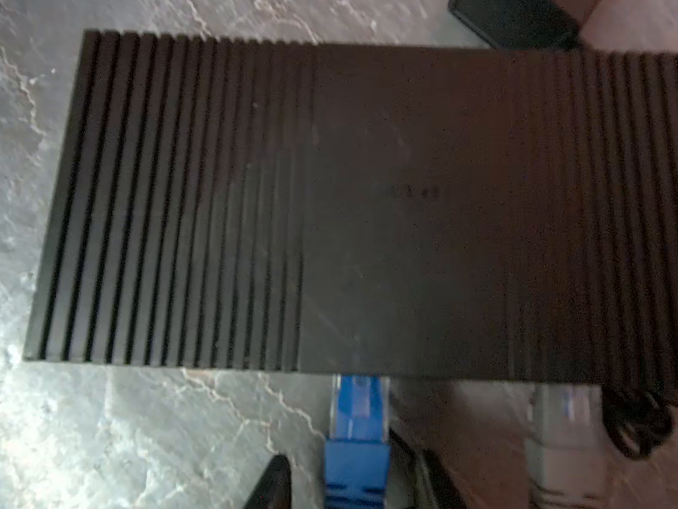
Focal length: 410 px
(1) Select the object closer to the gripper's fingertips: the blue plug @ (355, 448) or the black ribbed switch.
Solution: the blue plug
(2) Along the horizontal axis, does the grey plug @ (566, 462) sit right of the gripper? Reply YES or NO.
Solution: YES
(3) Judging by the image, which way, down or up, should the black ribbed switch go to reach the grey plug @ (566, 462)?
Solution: down
